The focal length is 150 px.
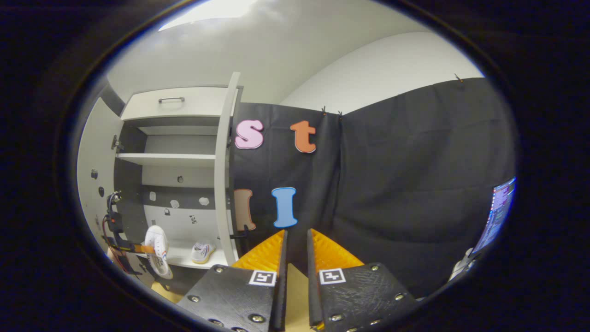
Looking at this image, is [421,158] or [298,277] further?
[298,277]

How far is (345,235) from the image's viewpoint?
0.80m

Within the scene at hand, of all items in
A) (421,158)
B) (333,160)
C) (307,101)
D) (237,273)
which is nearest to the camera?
(237,273)

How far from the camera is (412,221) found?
485 mm

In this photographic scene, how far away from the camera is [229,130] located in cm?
43.1

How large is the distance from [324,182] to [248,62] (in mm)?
1973

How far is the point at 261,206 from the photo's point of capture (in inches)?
33.24

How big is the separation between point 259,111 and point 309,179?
631mm

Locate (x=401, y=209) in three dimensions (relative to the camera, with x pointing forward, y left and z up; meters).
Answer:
(0.555, -0.501, -0.216)

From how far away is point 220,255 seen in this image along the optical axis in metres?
0.48

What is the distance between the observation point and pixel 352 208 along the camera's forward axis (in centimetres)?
80.4

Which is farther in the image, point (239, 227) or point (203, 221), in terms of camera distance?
point (239, 227)

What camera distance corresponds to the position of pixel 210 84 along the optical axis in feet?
1.42

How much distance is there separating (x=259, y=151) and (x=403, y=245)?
1002 millimetres

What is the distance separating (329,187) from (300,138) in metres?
0.42

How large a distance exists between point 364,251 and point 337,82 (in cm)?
179.8

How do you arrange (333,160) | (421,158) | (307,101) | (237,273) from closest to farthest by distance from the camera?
(237,273), (421,158), (333,160), (307,101)

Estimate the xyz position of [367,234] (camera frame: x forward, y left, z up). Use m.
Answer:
(0.678, -0.390, -0.408)

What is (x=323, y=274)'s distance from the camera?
6.3cm

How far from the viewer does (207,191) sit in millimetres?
631

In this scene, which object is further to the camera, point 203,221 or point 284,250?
point 203,221

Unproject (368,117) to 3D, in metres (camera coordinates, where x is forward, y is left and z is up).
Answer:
(0.828, -0.469, 0.379)

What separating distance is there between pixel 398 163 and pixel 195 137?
1.04 m
